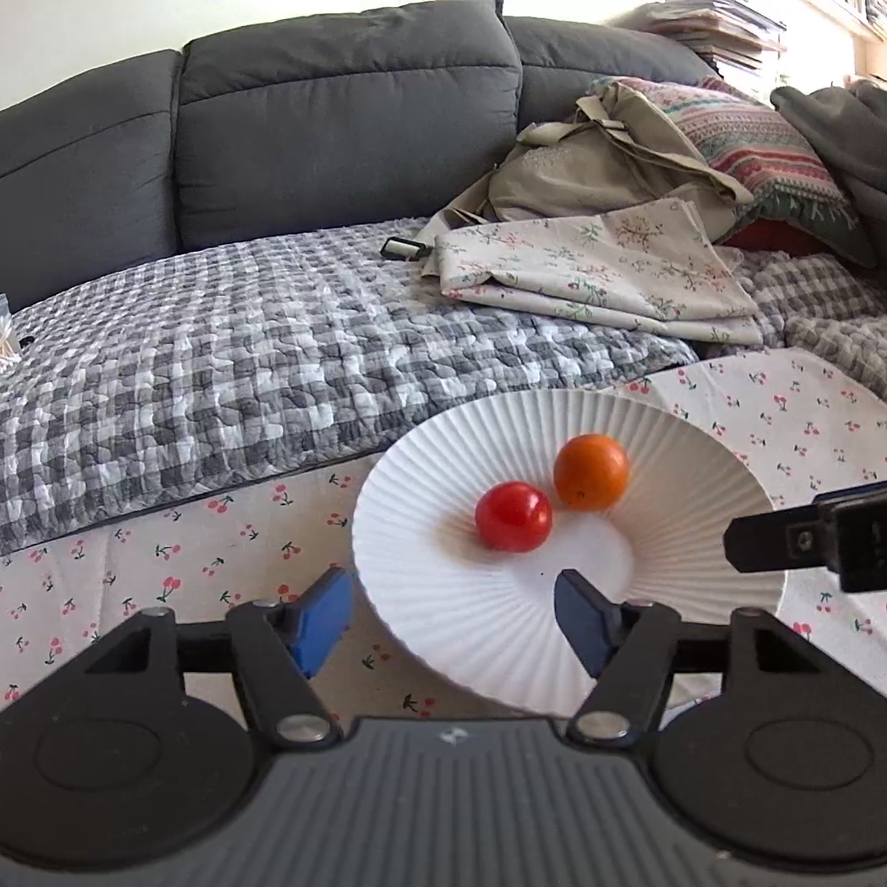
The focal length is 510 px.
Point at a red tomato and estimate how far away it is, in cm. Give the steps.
Position in the image: (514, 518)
Endpoints: (475, 517), (551, 517)
Span in pixels = 551 - 475 = 76 px
Actual span ~ 3.9 cm
Distance = focal length * actual span / span in pixels = 510 * 3.9 / 76 = 26.2 cm
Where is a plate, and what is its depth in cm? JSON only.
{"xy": [468, 608], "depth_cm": 22.4}
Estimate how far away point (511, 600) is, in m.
0.240
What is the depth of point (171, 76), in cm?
60.4
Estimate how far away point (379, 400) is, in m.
0.342
